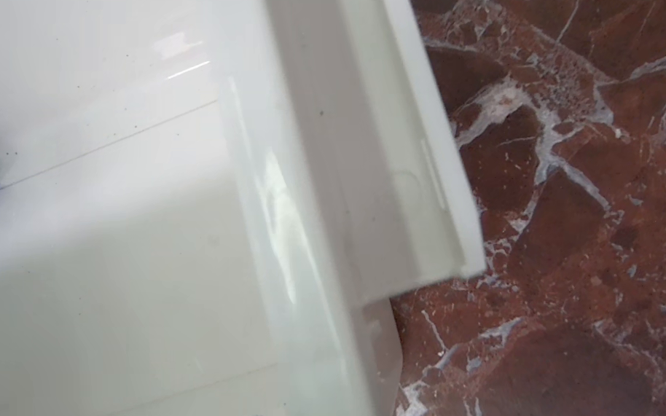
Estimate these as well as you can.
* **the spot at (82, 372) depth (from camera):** 29.1 centimeters
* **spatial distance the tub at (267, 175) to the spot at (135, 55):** 20.4 centimeters
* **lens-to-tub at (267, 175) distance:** 8.4 centimeters
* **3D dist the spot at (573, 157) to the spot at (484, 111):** 4.7 centimeters
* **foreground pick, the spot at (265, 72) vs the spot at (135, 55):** the spot at (265, 72)
